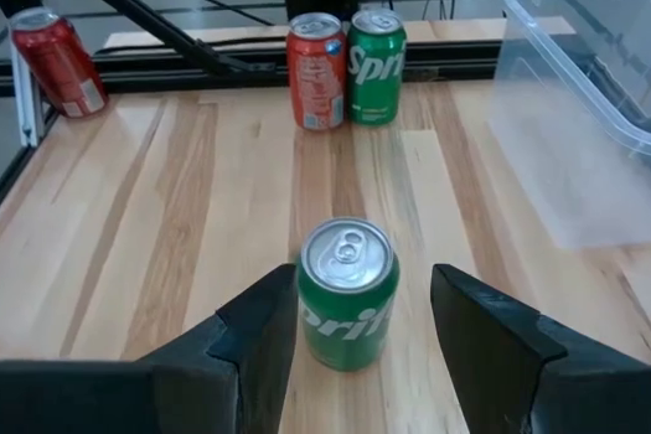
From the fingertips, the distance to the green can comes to 12 centimeters.
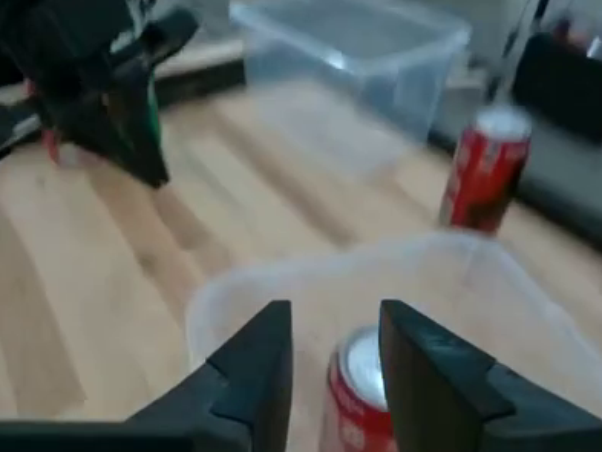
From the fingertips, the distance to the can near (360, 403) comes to 15 centimeters.
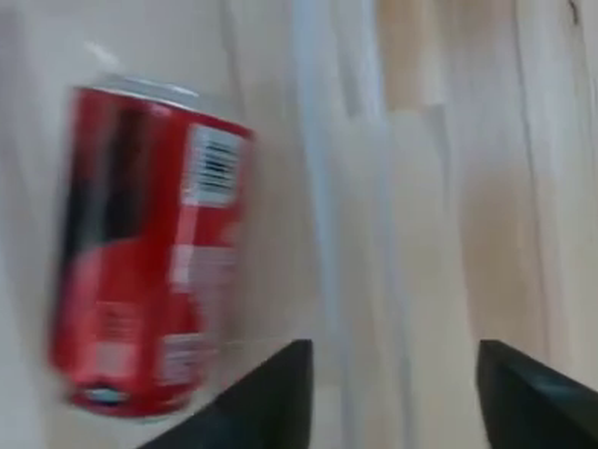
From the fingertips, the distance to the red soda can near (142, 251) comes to 10 centimeters.
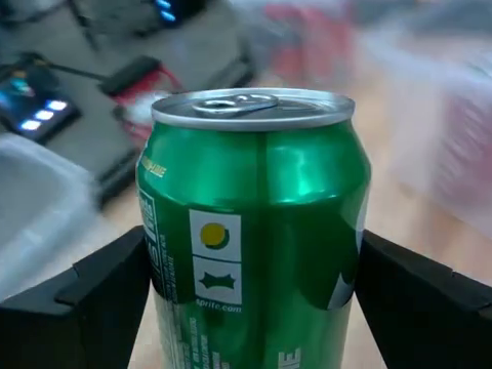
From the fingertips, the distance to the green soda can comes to 4 centimeters.
